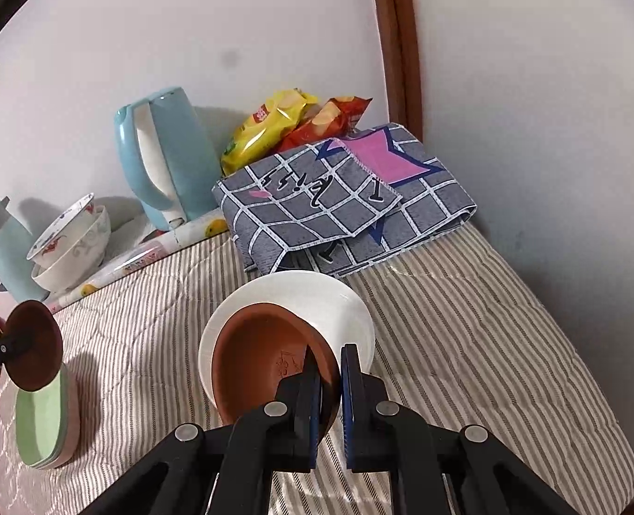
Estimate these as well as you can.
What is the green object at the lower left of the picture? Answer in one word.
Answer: Bowl
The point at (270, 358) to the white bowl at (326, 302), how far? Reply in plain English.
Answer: Best guess: 91 millimeters.
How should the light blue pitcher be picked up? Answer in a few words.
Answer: By its handle, kept upright
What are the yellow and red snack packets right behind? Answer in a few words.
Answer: The folded grey patterned cloth
